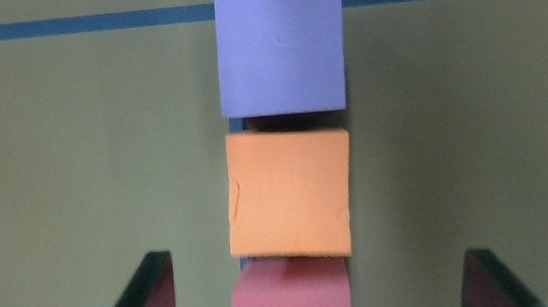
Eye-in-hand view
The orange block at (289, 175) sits 21.1 centimetres from the camera.
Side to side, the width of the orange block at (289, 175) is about 5.2 centimetres.
